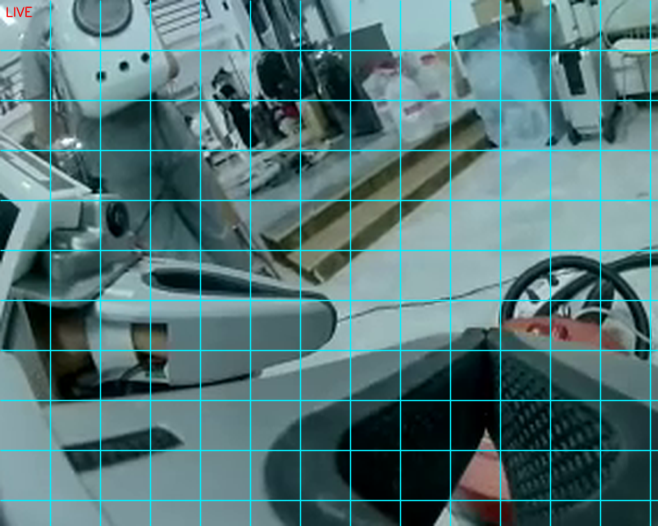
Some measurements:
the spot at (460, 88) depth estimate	2.56 meters
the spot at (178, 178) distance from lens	1.41 meters
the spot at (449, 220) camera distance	1.68 meters
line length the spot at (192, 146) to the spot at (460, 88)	2.22 meters
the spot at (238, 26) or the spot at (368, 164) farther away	the spot at (238, 26)
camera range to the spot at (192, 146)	1.41 meters
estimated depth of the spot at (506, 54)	1.56 meters
